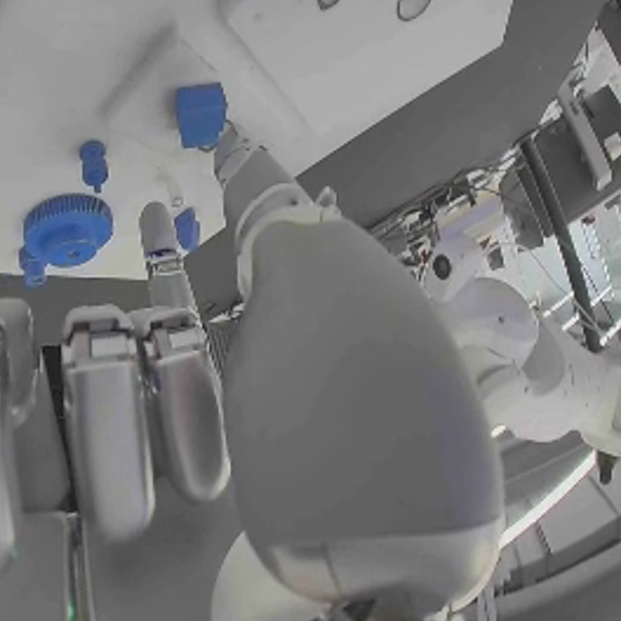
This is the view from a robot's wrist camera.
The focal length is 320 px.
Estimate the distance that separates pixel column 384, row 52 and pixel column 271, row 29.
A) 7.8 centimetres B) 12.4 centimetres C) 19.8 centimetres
A)
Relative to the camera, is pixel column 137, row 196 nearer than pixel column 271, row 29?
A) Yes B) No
B)
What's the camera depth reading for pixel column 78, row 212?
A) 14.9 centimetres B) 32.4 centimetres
A)
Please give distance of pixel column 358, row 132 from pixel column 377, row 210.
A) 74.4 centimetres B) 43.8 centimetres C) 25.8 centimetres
C)
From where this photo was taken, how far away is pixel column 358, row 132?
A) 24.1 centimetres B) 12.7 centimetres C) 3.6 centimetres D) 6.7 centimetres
A)
